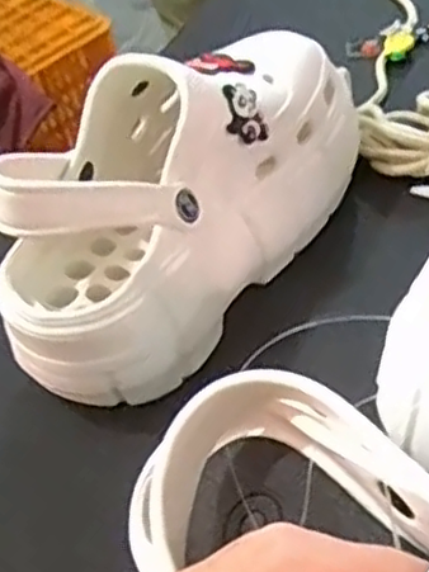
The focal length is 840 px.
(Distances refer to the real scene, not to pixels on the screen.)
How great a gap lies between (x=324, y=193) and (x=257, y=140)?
67mm

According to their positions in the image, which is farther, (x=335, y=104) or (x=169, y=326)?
(x=335, y=104)

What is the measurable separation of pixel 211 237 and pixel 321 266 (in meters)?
0.086

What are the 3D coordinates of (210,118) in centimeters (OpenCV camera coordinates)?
(-0.1, -8.0, 42.1)

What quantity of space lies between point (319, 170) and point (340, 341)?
0.096 meters

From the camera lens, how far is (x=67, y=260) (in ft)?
1.460

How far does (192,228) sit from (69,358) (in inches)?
3.43

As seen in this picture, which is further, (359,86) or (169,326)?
(359,86)

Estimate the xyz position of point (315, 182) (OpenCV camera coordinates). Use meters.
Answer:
(0.057, -0.057, 0.476)

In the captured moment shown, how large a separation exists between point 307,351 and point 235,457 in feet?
0.500

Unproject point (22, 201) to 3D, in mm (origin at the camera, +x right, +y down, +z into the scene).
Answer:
(-79, -34, 361)

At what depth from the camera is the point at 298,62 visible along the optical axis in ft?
1.559

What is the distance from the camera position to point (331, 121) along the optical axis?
19.08 inches

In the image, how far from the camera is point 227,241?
432 millimetres

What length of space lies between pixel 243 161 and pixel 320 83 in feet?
0.247

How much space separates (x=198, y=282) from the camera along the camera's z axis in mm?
416

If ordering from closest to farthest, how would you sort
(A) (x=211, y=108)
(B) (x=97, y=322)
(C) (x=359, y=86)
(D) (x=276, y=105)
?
(B) (x=97, y=322), (A) (x=211, y=108), (D) (x=276, y=105), (C) (x=359, y=86)

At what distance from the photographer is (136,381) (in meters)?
0.407

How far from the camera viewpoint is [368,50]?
63.2 cm

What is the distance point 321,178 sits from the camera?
480mm

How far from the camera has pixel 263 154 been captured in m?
0.457

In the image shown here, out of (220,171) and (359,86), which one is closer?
(220,171)

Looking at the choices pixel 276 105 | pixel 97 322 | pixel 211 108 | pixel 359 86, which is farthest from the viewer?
pixel 359 86
